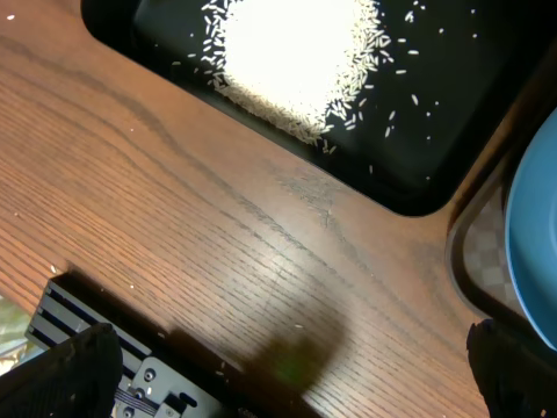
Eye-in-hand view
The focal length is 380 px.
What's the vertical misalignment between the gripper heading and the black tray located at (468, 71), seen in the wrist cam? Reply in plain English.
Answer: Jog 4.6 centimetres up.
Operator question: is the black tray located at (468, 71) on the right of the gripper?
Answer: Yes.
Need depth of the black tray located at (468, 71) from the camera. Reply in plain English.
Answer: Around 24.3 centimetres.
